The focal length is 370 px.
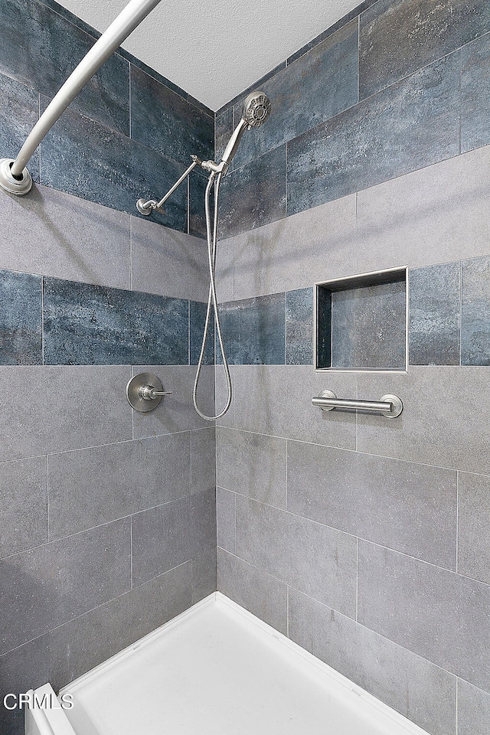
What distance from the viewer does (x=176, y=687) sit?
129 cm

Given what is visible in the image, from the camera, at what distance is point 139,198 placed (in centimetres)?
144

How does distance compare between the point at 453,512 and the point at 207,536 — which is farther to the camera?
the point at 207,536

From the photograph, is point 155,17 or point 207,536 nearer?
point 155,17

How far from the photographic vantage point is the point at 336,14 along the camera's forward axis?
125cm

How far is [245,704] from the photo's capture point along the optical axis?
123cm

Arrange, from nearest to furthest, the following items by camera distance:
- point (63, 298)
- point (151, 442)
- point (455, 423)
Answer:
point (455, 423) → point (63, 298) → point (151, 442)

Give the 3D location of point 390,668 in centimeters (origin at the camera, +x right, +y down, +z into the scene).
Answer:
(46, 96, 117)

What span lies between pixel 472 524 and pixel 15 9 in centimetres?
200

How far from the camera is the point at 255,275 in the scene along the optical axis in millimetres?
1562

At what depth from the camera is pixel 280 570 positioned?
58.3 inches

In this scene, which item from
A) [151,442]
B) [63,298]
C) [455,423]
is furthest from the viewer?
[151,442]

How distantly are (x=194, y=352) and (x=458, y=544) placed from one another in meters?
1.17

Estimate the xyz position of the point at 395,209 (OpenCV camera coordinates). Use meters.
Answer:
(0.47, -0.49, 1.14)

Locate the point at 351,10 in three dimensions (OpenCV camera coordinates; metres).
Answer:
(0.36, -1.20, 1.23)

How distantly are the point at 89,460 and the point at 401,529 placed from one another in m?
1.06

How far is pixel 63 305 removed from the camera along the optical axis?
1233mm

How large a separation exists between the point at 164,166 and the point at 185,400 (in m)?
0.98

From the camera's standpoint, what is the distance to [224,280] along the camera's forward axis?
1701 mm

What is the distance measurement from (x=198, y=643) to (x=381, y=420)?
117cm

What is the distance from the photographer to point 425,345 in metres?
1.08

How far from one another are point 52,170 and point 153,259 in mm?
439
